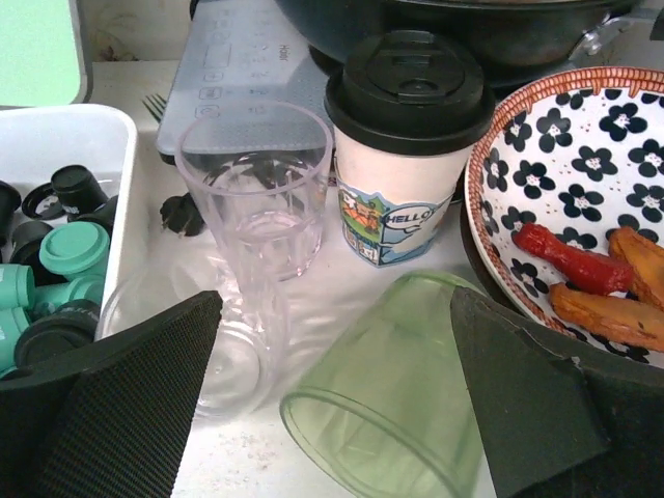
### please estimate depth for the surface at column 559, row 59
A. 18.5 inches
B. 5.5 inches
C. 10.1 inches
C. 10.1 inches

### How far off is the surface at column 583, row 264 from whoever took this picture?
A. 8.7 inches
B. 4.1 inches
A. 8.7 inches

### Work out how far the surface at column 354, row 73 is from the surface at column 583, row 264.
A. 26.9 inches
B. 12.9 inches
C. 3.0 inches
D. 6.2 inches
D. 6.2 inches

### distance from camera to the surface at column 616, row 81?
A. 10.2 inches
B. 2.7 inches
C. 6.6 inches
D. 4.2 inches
A. 10.2 inches

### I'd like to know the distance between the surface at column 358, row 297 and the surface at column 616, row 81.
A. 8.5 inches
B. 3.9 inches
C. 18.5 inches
A. 8.5 inches

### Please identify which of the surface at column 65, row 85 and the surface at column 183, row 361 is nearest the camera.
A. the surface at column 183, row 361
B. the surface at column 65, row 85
A. the surface at column 183, row 361

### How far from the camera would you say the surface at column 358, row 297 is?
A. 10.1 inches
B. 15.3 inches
A. 10.1 inches

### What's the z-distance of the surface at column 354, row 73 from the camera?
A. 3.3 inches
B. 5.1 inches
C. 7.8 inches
C. 7.8 inches

